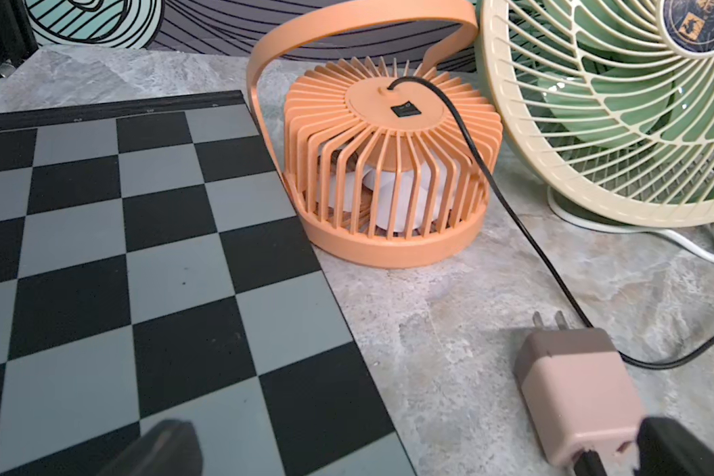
The separation between the fingertips and the small orange fan seen at (385,185) measures 14.0 centimetres.
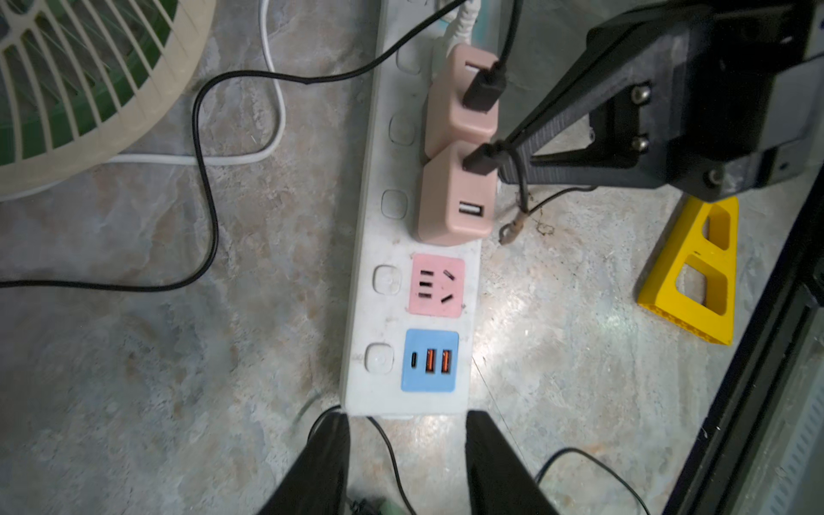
The separation between the fingertips and the power strip seen at (413,295) measures 8.1 centimetres.
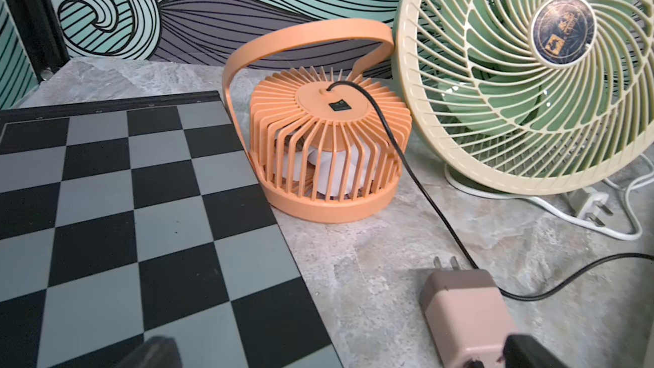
The separation between the fingertips and the small orange fan seen at (320,152) measures 13.5 centimetres.
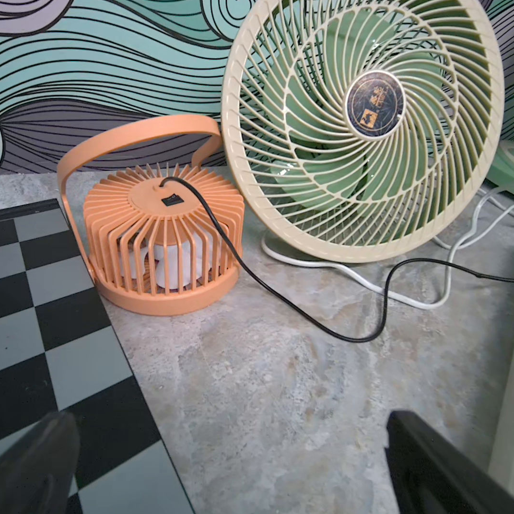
The separation between the fingertips and the small orange fan seen at (164,268) measures 13.8 centimetres.
